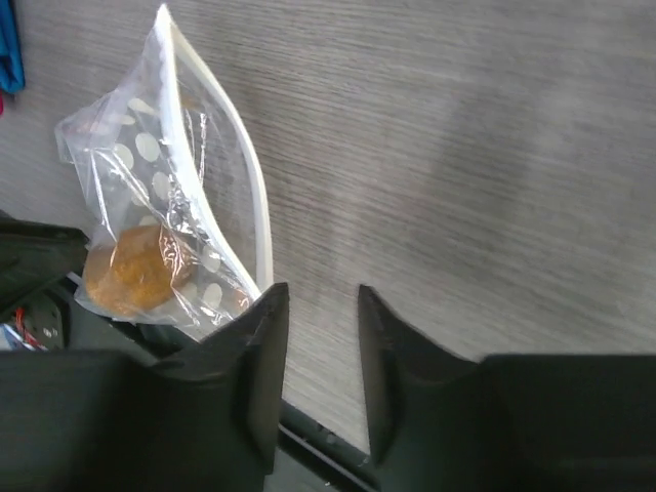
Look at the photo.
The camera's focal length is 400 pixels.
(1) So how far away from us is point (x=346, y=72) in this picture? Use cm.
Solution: 17.1
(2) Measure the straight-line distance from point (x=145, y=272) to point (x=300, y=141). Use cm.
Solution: 10.6
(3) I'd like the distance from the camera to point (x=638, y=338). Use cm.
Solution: 14.2
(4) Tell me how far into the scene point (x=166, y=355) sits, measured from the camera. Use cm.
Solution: 32.0
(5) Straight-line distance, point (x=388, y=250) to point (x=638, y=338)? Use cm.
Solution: 9.8
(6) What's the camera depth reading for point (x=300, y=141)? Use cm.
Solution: 19.3
